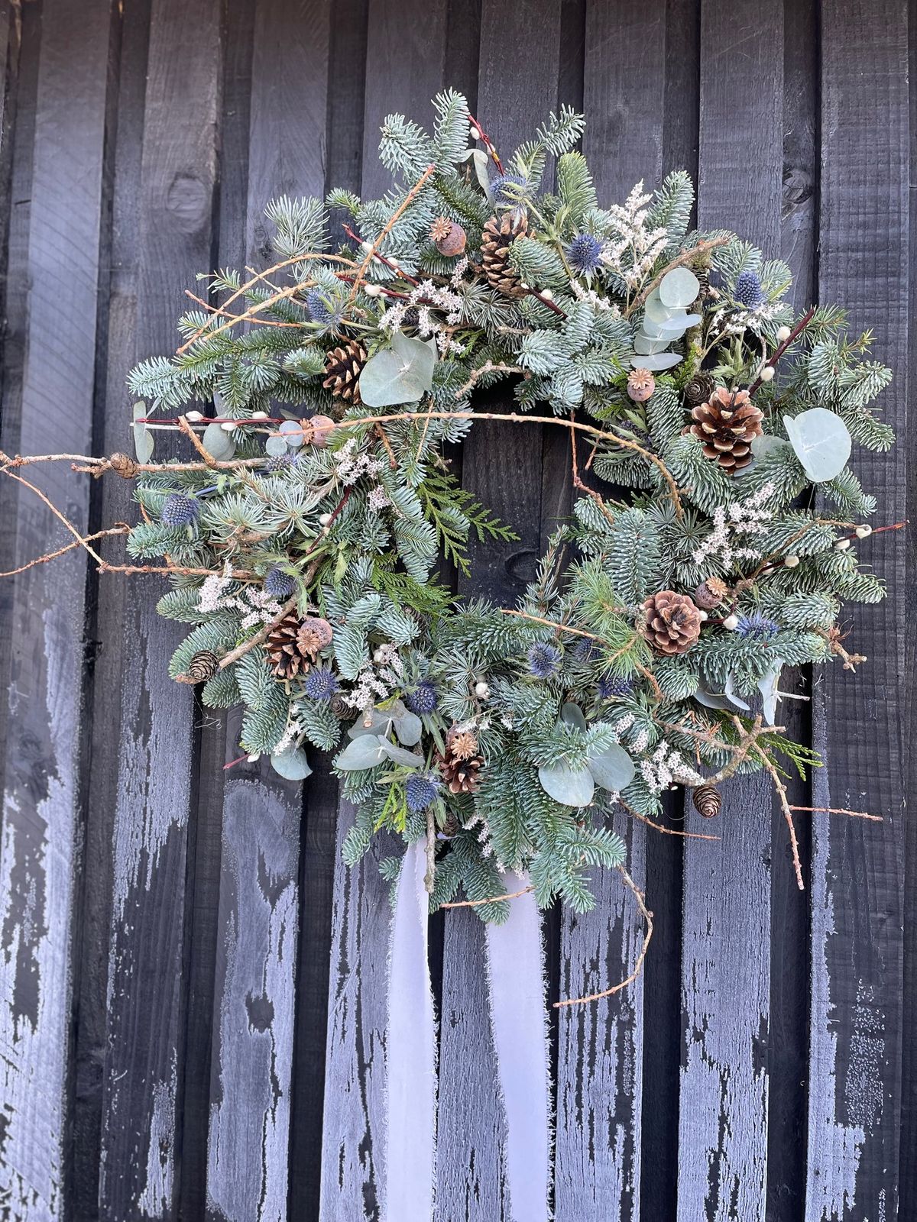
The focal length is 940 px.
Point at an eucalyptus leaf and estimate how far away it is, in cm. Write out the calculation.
Position in the image: (397, 373)
Edges: (364, 401), (428, 348)
Span in the image = √((428 − 364)² + (401 − 348)²) = 83 px
True span ≈ 5.8 cm
Depth = focal length × true span / span in the image = 940 × 5.8 / 83 = 65.7 cm
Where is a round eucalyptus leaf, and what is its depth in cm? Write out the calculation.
Position in the image: (819, 443)
Edges: (805, 412), (834, 476)
Span in the image = √((834 − 805)² + (476 − 412)²) = 70 px
True span ≈ 4.6 cm
Depth = focal length × true span / span in the image = 940 × 4.6 / 70 = 61.8 cm
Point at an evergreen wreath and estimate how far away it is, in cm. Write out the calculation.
Position in the image: (387, 506)
Edges: (270, 207), (796, 867)
Span in the image = √((796 − 270)² + (867 − 207)²) = 844 px
True span ≈ 60.6 cm
Depth = focal length × true span / span in the image = 940 × 60.6 / 844 = 67.5 cm
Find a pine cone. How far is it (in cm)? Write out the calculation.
Position in the image: (727, 427)
Edges: (723, 386), (733, 470)
Span in the image = √((733 − 723)² + (470 − 386)²) = 85 px
True span ≈ 5.7 cm
Depth = focal length × true span / span in the image = 940 × 5.7 / 85 = 63.0 cm
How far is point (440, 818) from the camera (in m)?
0.695
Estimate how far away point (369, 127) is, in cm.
80.3
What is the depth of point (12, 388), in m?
0.869
